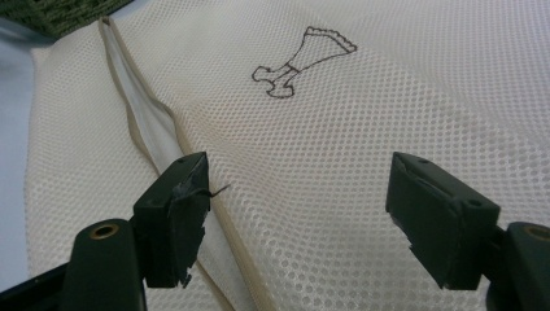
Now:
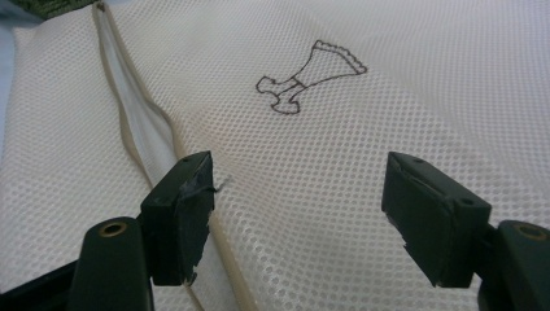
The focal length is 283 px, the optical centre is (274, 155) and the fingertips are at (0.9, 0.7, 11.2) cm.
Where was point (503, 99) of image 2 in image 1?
[499, 61]
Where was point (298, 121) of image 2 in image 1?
[293, 102]
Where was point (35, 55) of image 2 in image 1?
[51, 70]
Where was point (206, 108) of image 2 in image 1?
[205, 100]
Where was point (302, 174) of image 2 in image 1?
[300, 151]
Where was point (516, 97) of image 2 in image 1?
[513, 58]
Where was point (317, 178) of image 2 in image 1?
[316, 155]
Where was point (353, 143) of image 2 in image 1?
[346, 117]
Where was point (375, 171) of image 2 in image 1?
[375, 146]
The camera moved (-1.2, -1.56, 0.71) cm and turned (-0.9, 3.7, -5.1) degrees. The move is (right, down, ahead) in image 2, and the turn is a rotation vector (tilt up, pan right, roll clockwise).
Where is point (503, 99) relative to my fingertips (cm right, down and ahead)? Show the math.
Match in image 1: (499, 61)
Lens distortion: small
Without the rotation = (499, 61) rotated by (0.9, -3.7, 5.1) degrees = (479, 79)
Disparity in x = 479 − 503 = -24 px
Pixels from centre = 479 − 274 = 205 px
Depth = (focal length × move right − pixels from centre × move ahead) ÷ disparity = (283 × (-1.2) − 205 × 0.71) ÷ (-24) = (-339.6 − 145.55) ÷ (-24) = -485.15 ÷ (-24) = 20.2 cm
Right of the camera ≈ 16.6 cm
Down from the camera ≈ -4.1 cm
From the fingertips = (right, down, depth) − fingertips = (16.6, -4.1, 20.2) − (0.9, 0.7, 11.2) = (15.7, -4.8, 9.0) cm
Between the fingers? no
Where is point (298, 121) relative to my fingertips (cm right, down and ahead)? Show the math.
Match in image 1: (293, 102)
Lens distortion: small
Without the rotation = (293, 102) rotated by (0.9, -3.7, 5.1) degrees = (280, 99)
Disparity in y = 99 − 121 = -22 px
Pixels from centre = 99 − 155 = -56 px
Depth = (focal length × move down − pixels from centre × move ahead) ÷ disparity = (283 × (-1.56) − (-56) × 0.71) ÷ (-22) = (-441.48 − (-39.76)) ÷ (-22) = -401.72 ÷ (-22) = 18.3 cm
Right of the camera = (x − centre x) × depth ÷ focal length = (298 − 274) × 18.3 ÷ 283 = 1.6 cm
Down from the camera = (y − centre y) × depth ÷ focal length = (121 − 155) × 18.3 ÷ 283 = -2.2 cm
From the fingertips = (right, down, depth) − fingertips = (1.6, -2.2, 18.3) − (0.9, 0.7, 11.2) = (0.7, -2.9, 7.1) cm
Between the fingers? no
